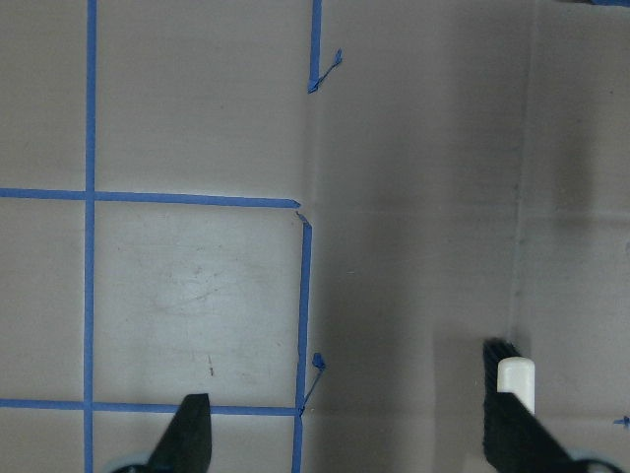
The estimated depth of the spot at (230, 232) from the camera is 50.9 cm.
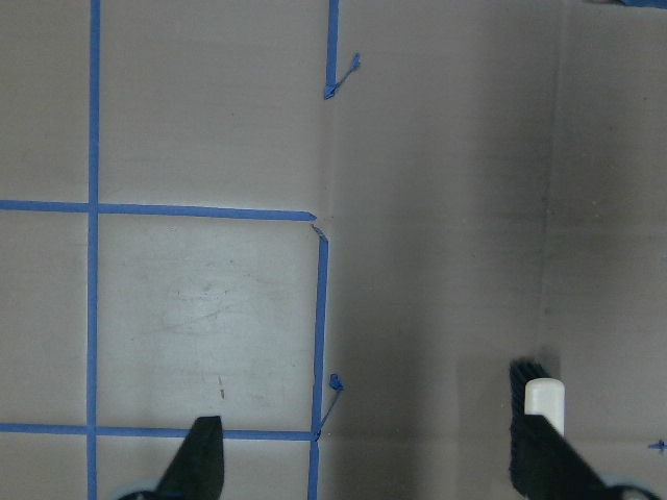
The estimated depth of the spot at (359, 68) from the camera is 49.8 cm.
